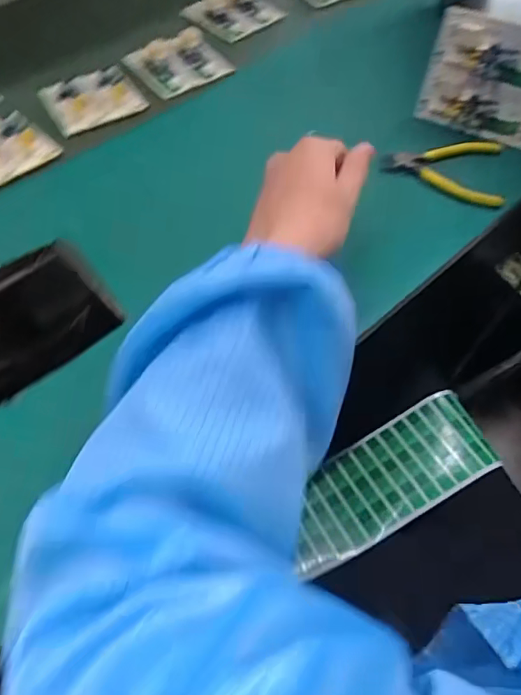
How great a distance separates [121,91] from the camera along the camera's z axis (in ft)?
1.95

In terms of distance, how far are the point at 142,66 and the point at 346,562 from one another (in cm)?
59.8

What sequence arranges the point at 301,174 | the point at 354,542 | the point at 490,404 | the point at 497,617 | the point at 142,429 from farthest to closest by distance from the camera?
the point at 490,404 → the point at 354,542 → the point at 301,174 → the point at 142,429 → the point at 497,617

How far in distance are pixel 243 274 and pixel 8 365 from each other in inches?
37.07

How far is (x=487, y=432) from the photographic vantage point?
3.824ft

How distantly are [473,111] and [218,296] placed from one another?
41.5cm

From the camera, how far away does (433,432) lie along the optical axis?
1.849 feet

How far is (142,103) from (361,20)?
0.33 m

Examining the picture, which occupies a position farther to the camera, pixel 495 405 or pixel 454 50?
pixel 495 405

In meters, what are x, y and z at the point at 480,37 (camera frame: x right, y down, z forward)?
(0.215, -0.302, 0.506)

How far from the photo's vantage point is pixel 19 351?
43.36 inches

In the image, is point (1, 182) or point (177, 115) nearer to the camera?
point (1, 182)

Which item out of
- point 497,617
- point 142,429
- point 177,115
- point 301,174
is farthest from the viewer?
point 177,115

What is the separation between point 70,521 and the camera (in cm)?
23.8

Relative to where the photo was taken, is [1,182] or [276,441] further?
[1,182]

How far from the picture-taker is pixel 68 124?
0.56 m

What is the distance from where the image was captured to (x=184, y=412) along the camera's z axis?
0.28 meters

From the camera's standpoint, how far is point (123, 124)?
1.883ft

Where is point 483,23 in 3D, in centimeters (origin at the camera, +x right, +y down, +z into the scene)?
(21.6, -31.3, 50.3)

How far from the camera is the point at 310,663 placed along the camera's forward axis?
6.05 inches

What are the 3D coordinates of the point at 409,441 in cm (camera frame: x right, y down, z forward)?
(16.1, 10.1, 56.0)

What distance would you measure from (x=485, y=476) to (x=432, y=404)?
94 millimetres

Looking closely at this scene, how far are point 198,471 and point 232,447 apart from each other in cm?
2.3
